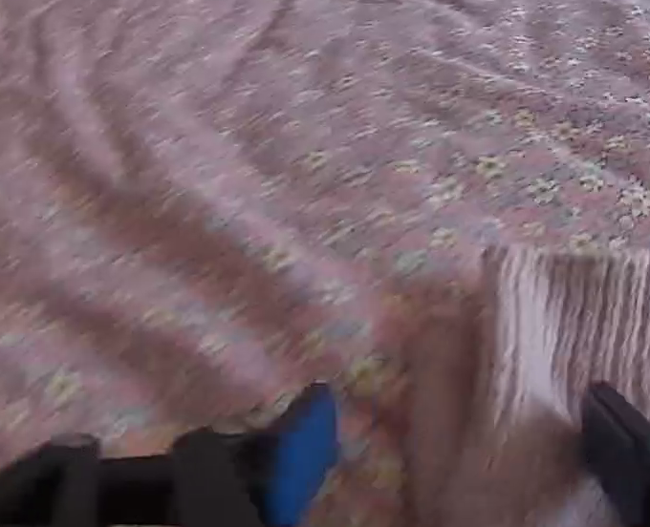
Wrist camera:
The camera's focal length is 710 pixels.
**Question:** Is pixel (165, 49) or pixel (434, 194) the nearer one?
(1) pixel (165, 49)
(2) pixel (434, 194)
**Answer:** 2

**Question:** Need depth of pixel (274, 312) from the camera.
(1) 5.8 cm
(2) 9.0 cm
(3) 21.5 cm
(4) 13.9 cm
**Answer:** 3

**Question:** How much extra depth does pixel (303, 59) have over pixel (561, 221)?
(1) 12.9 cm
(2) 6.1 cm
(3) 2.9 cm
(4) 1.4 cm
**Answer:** 1

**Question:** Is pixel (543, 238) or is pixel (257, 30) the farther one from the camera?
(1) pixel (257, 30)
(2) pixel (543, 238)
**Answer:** 1

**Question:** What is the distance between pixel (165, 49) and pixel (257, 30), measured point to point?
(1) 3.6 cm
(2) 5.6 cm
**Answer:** 2

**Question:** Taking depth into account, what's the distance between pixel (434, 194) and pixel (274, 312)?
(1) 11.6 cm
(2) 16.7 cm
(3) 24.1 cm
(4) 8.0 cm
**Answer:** 4

